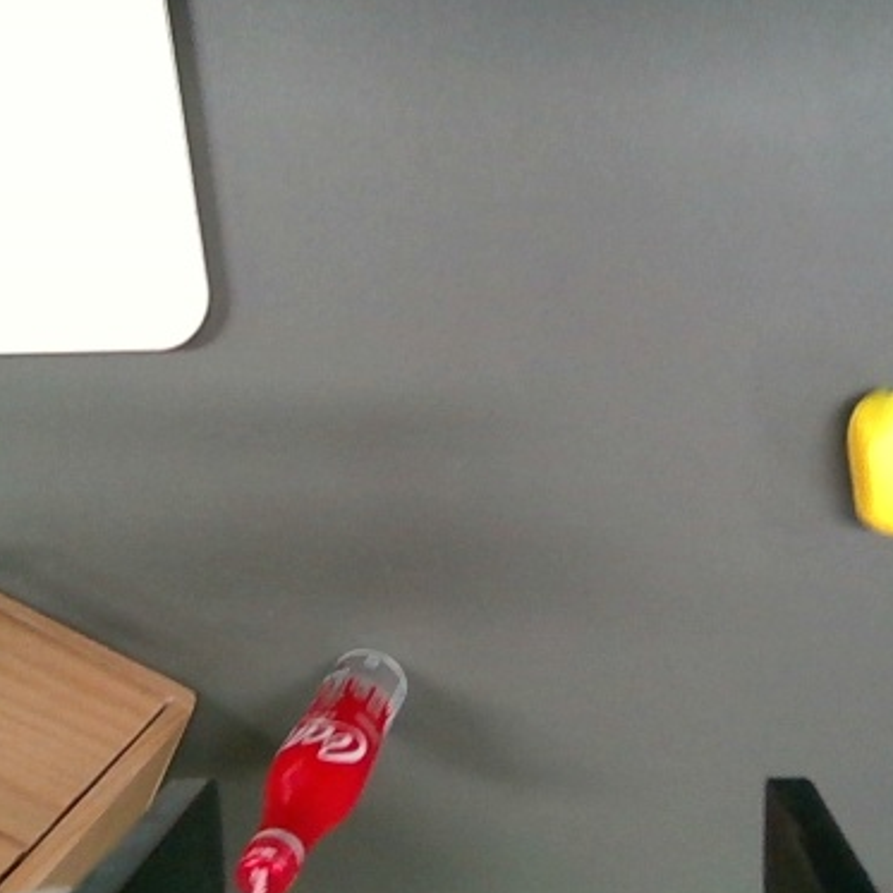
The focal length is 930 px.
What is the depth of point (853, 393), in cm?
52.5
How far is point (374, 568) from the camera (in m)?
0.588
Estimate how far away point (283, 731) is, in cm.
63.5
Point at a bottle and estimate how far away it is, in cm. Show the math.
Pixel: (324, 764)
Opposite edges: (275, 757), (359, 799)
Size in pixels = sqrt((359 - 275)^2 + (799 - 757)^2) = 94 px
True size ≈ 5.1 cm
Distance from the camera = focal length * true size / size in pixels = 930 * 5.1 / 94 = 50.5 cm
